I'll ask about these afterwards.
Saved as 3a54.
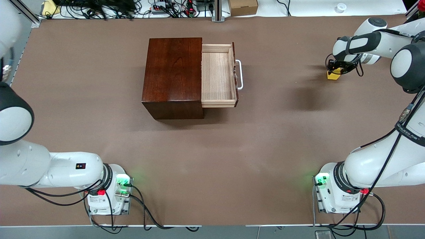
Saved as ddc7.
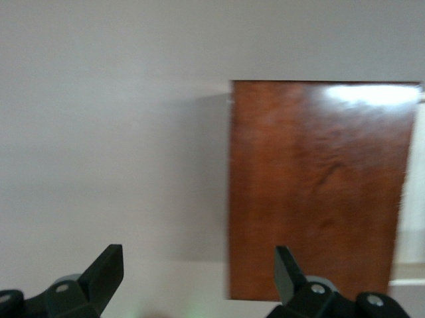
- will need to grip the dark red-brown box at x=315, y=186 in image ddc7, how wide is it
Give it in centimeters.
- 25 cm.
